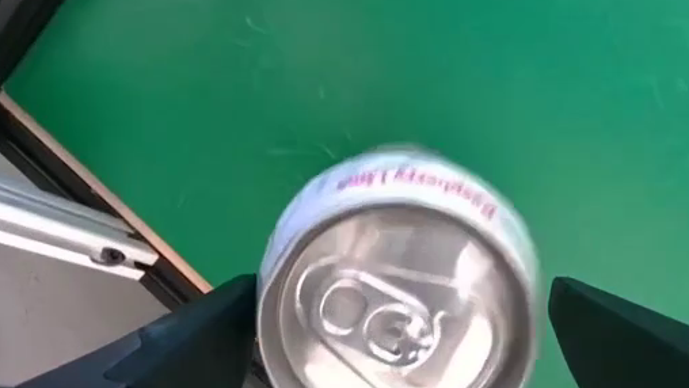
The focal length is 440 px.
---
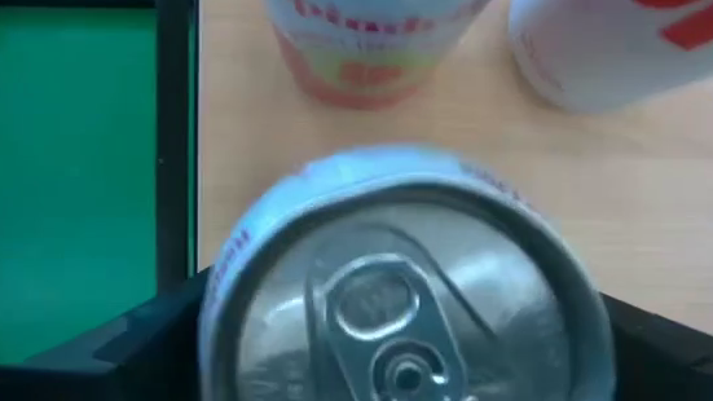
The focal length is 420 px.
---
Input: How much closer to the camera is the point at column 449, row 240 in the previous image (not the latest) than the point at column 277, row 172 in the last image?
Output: 8.4 centimetres
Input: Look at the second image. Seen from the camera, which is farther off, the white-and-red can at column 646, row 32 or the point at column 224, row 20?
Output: The point at column 224, row 20
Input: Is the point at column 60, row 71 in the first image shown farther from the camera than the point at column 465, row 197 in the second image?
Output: Yes
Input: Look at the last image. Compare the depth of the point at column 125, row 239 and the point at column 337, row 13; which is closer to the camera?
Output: The point at column 337, row 13
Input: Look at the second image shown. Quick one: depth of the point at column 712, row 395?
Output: 5.6 centimetres
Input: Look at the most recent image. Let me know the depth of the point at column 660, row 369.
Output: 6.4 centimetres
